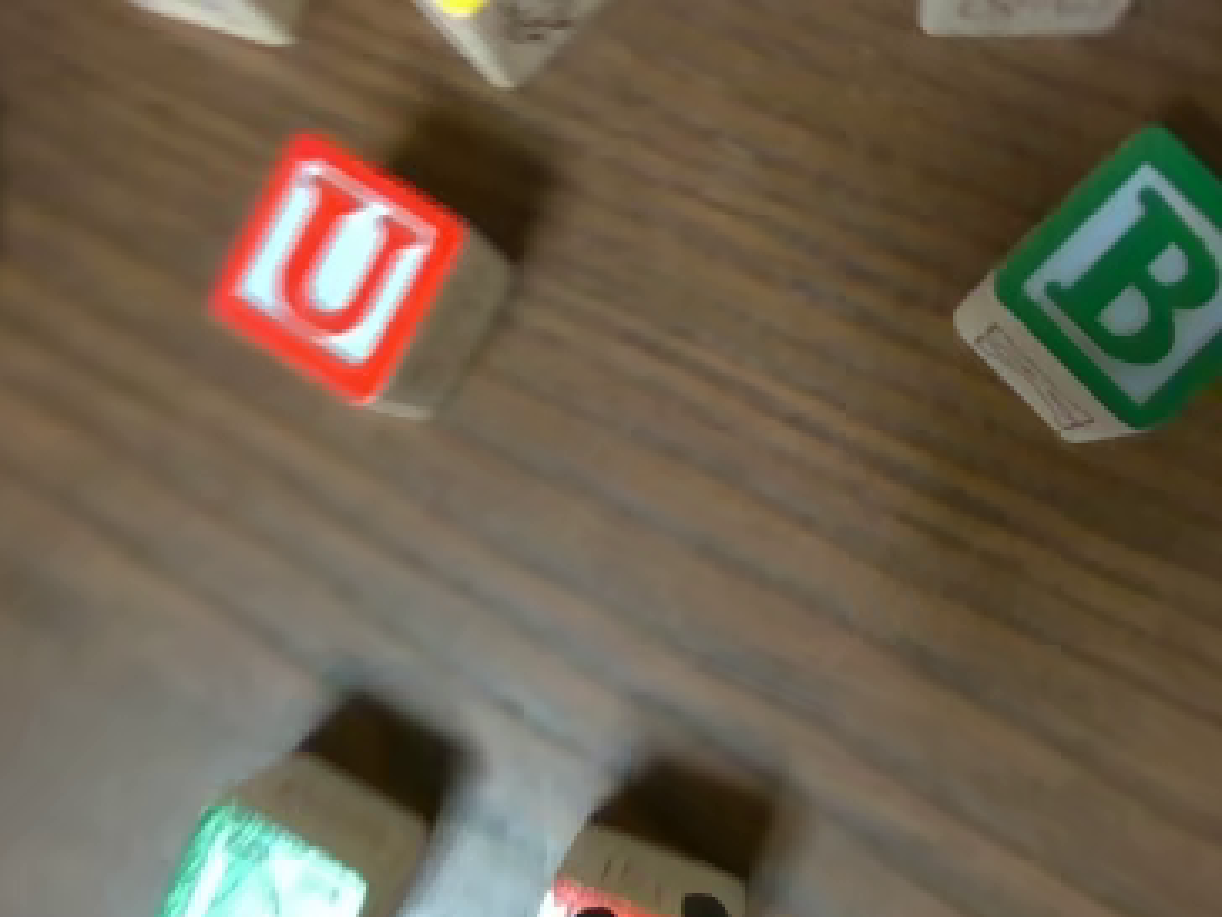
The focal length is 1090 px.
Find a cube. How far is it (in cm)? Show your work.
Location: (1149, 283)
Opposite edges: (1050, 219), (1209, 379)
Apparent size = √((1209 - 1050)² + (379 - 219)²) = 226 px
True size ≈ 3.0 cm
Depth = focal length · true size / apparent size = 1090 · 3.0 / 226 = 14.5 cm
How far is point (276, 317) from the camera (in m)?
0.160
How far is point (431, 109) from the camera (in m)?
0.184
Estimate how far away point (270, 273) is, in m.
0.159
